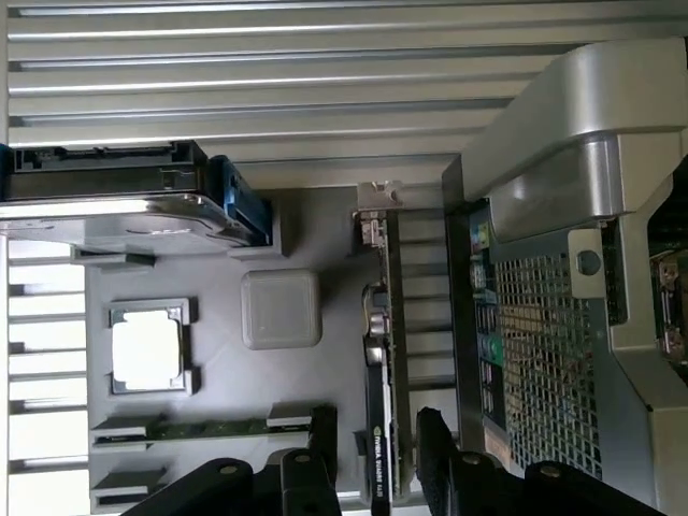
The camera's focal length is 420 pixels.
3D distance between the surface at (x=100, y=348) and the surface at (x=332, y=66) (centimeters): 26
viewer distance to the surface at (x=210, y=337) (centimeters): 29
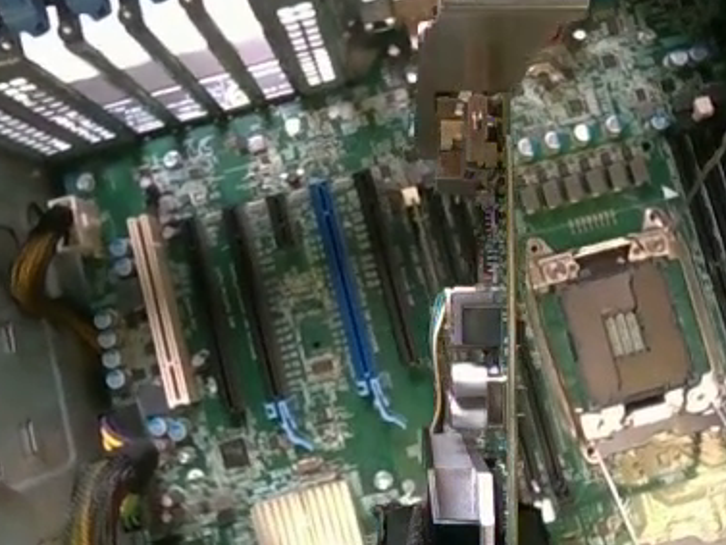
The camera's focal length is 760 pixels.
3D distance between the surface at (x=576, y=424) and the surface at (x=403, y=395) (centimeters): 8
viewer distance to the surface at (x=696, y=243) (centimeters): 34
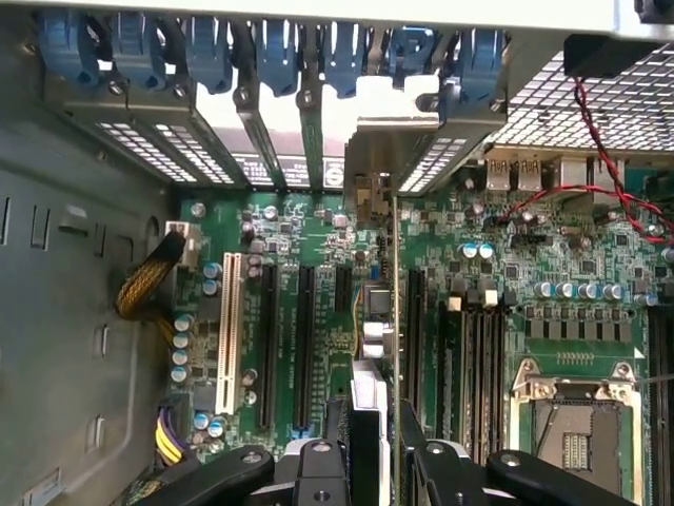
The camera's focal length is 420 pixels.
3D distance between the surface at (x=324, y=139) and the surface at (x=598, y=206) (centimeters): 16
viewer distance to the surface at (x=349, y=362) (centimeters): 24
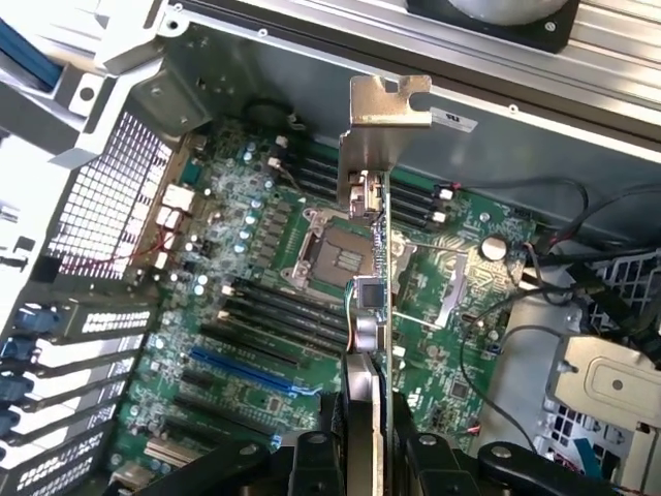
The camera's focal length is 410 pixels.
3D distance between the surface at (x=638, y=276) and the surface at (x=564, y=345) (centimeters): 9
viewer distance to the surface at (x=199, y=337) (centimeters): 35
